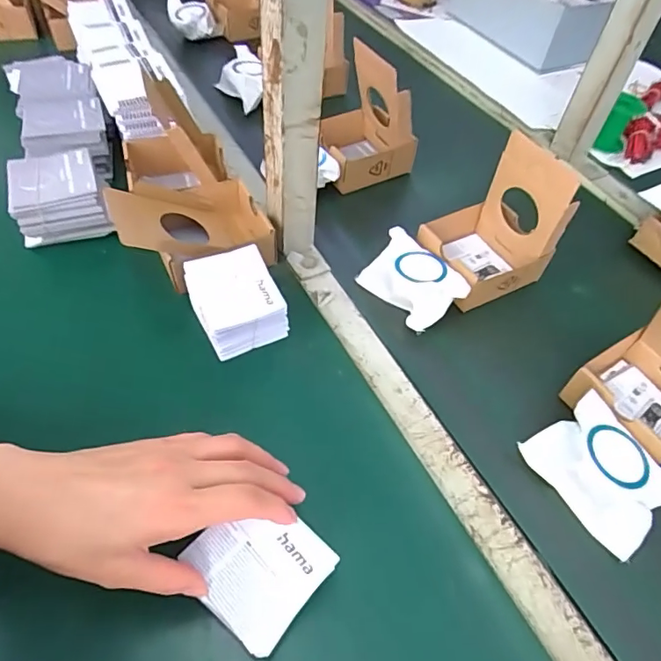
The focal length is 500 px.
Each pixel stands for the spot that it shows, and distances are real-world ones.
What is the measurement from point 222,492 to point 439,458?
0.688 feet

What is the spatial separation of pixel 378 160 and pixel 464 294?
236 mm

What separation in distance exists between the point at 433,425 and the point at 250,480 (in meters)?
0.20

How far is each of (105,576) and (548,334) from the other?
454 millimetres

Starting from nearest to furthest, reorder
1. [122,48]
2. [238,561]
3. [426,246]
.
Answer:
[238,561] < [426,246] < [122,48]

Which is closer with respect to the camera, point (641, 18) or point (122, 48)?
point (641, 18)

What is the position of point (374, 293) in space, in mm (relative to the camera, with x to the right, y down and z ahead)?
(48, -41, 547)

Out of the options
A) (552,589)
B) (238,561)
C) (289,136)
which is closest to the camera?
(238,561)

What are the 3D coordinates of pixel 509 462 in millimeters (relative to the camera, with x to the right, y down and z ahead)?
(161, 119, 451)

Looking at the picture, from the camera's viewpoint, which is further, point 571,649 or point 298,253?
point 298,253

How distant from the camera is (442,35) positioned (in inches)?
38.27

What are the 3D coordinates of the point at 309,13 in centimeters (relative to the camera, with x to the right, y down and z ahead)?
(-1.5, -23.0, 36.5)

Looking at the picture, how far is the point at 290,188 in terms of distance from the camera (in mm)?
498

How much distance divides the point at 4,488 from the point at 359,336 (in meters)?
0.32

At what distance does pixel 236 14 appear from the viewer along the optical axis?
910 millimetres

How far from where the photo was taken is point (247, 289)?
468 mm

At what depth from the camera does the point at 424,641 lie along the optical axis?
36.7cm

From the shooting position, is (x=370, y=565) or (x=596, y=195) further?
(x=596, y=195)

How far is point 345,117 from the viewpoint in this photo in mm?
685

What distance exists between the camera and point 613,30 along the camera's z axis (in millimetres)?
588

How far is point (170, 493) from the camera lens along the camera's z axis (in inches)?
10.91

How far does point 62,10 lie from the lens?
753 millimetres

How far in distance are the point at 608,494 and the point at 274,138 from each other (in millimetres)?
411
